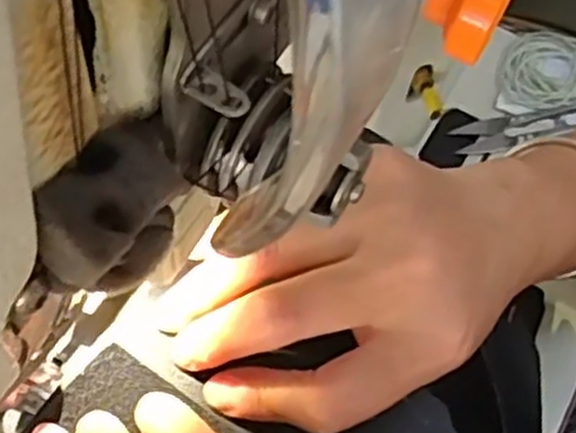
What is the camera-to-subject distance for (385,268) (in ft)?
0.792

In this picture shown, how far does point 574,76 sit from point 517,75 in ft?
0.128

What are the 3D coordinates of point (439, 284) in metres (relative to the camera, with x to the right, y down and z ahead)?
(0.048, 0.021, 0.248)

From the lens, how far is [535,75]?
22.36 inches

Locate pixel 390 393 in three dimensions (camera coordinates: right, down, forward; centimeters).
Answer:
(3.1, 5.4, 24.1)

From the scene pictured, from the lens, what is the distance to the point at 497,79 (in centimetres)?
56.1

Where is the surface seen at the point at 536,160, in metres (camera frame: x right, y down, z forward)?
(0.105, -0.023, 0.336)

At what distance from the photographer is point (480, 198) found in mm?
296

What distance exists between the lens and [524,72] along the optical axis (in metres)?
0.571

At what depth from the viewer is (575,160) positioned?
356mm

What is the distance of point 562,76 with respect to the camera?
22.27 inches

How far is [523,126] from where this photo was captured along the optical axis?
0.544 m

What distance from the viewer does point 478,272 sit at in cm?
26.9
